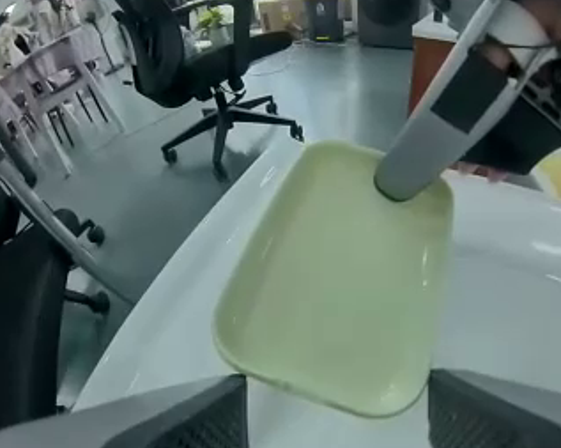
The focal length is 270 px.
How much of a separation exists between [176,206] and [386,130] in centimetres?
97.0

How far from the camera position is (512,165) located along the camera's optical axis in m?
0.125

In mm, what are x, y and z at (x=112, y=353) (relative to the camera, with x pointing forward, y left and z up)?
(161, 117, -85)

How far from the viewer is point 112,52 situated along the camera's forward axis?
14.056 feet

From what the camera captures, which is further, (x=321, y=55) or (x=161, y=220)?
(x=321, y=55)

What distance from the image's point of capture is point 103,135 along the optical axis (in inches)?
70.51

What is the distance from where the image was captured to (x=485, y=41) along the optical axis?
7.9 cm

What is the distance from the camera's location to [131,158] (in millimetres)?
1409

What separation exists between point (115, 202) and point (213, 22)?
844 mm

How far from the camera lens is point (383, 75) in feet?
5.406

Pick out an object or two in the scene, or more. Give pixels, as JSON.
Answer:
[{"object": "white sink", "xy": [556, 312]}]

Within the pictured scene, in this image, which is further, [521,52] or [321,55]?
[321,55]

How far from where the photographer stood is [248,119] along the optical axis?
1162 millimetres

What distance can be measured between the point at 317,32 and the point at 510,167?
3.063 m

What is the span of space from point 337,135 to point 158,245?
864 millimetres

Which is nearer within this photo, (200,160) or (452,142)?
(452,142)

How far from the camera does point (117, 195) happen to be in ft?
3.869

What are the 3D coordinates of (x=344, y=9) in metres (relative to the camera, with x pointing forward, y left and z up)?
(2.339, -0.570, 2.260)
